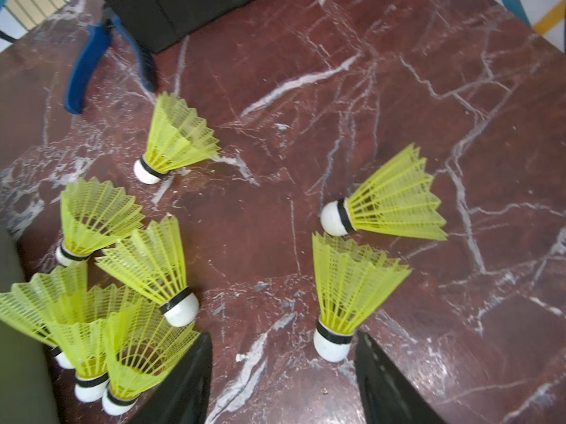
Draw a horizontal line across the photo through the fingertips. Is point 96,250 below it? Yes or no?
No.

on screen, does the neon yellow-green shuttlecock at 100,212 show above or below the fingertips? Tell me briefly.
The neon yellow-green shuttlecock at 100,212 appears above the fingertips in the photo.

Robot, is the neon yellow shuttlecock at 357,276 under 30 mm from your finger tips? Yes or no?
No

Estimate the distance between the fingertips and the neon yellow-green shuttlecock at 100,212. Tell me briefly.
209 mm, roughly.

